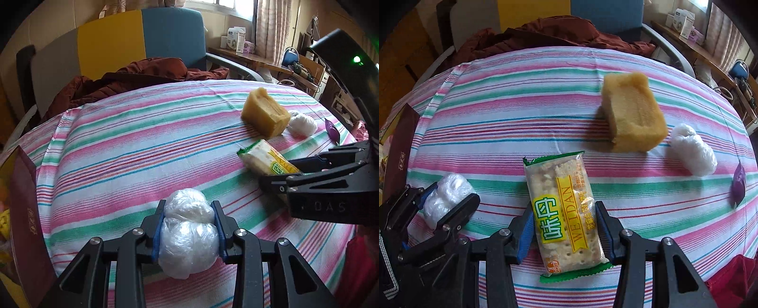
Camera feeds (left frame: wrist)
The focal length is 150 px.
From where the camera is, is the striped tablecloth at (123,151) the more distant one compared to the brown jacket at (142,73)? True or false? False.
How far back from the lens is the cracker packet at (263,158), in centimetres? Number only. 14.2
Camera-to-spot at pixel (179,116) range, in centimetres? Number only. 21.8
